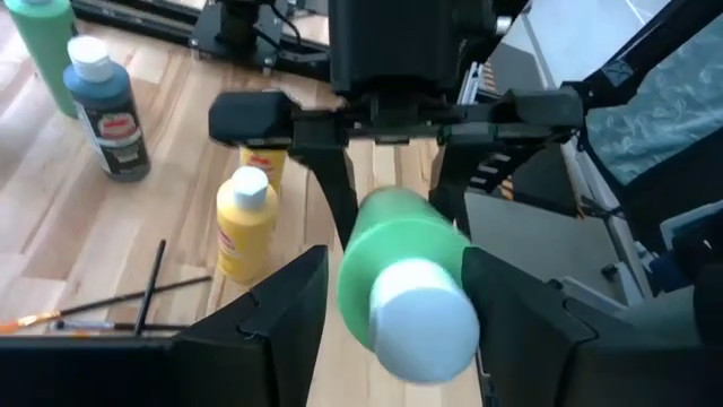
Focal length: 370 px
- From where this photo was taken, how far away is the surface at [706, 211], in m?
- Roughly 1.161 metres
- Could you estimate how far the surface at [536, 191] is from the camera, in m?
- Roughly 1.921 metres
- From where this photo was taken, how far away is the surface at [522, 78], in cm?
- Roughly 236.6 centimetres
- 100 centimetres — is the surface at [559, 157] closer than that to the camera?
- No
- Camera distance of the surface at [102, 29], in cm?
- Roughly 52.4 centimetres
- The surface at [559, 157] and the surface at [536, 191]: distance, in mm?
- Roughly 396 millimetres
